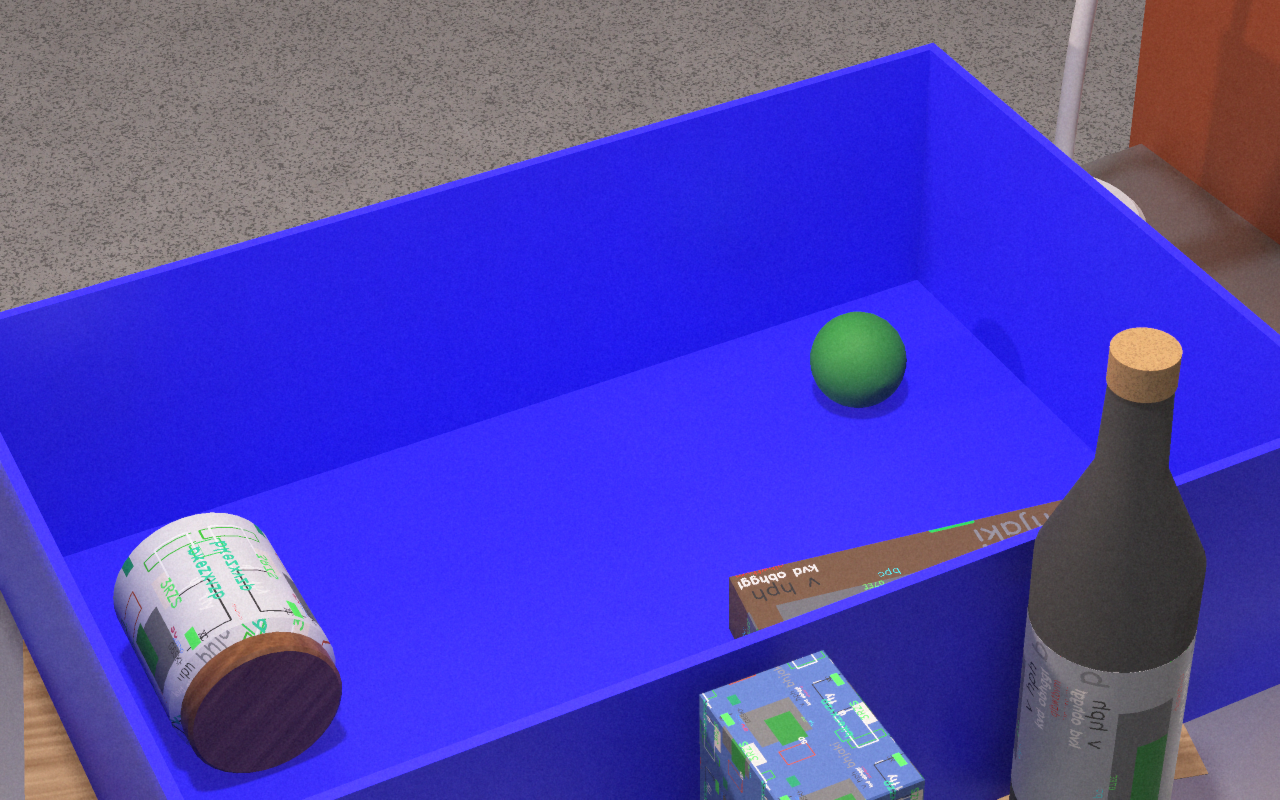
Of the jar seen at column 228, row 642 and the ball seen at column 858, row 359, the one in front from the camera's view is the jar.
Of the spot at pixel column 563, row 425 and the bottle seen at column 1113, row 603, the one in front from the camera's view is the bottle seen at column 1113, row 603.
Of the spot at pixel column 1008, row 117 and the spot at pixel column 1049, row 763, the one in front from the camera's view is the spot at pixel column 1049, row 763.
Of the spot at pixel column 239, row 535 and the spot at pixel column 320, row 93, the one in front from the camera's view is the spot at pixel column 239, row 535.
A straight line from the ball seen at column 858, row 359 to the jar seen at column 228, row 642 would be 0.42 meters long.
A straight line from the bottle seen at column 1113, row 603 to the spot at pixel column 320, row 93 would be 2.04 meters long.
